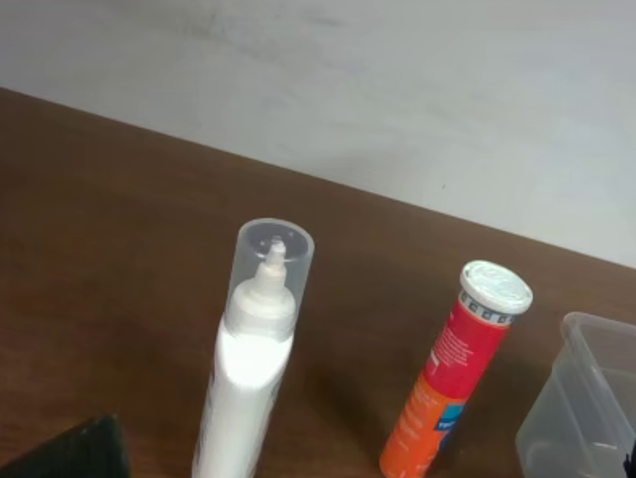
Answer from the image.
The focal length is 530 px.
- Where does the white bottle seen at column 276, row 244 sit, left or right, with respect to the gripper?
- left
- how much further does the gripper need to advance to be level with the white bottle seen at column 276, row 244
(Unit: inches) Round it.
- about 4 in
